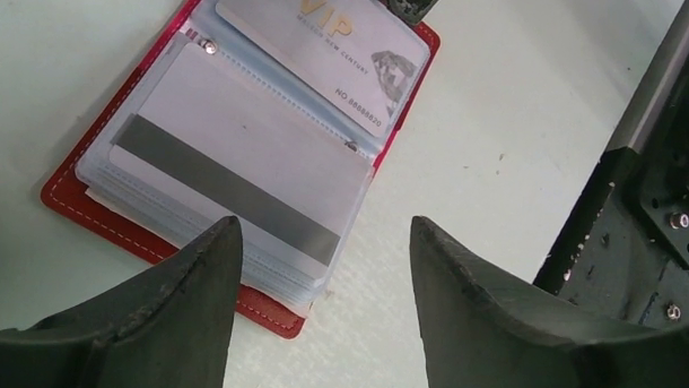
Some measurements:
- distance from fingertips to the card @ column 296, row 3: 10 cm
